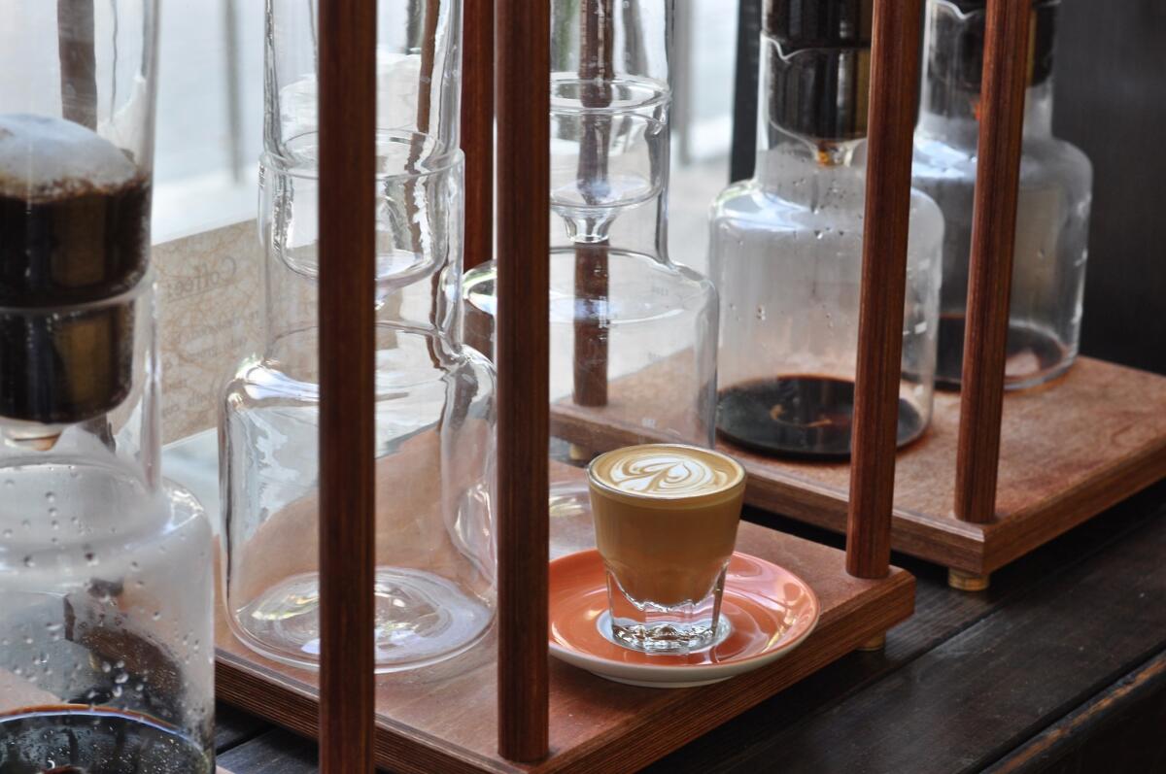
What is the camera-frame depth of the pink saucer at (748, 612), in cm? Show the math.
Edge pixels: (547, 608), (820, 613)
Physical size across the view ≈ 12.4 cm
Size in the image = √((820 − 547)² + (613 − 608)²) = 273 px
Focal length ≈ 3510 px
Distance = focal length × physical size / size in the image = 3510 × 12.4 / 273 = 159.4 cm
